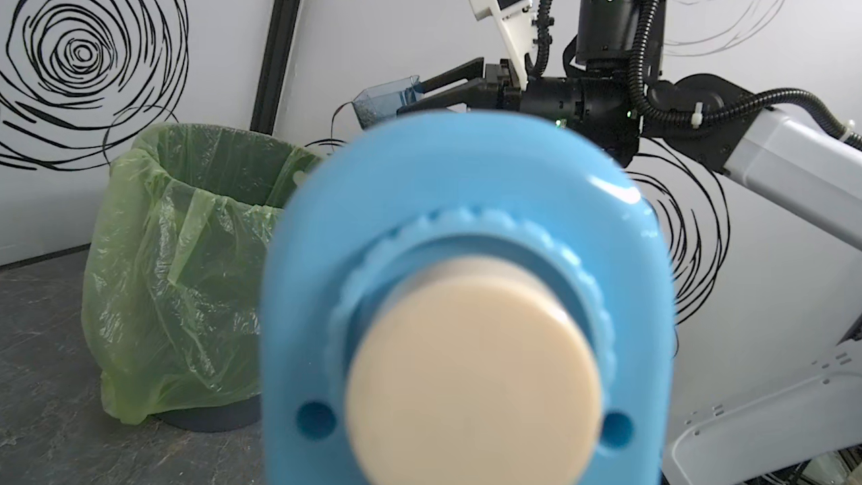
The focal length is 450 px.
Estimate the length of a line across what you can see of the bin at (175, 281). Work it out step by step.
Actual size ≈ 27.6 cm
Edges: (148, 418), (225, 128)
Size in pixels = √((225 − 148)² + (418 − 128)²) = 300 px
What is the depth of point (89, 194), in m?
0.64
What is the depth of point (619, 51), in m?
0.37
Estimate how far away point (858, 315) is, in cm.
62.7
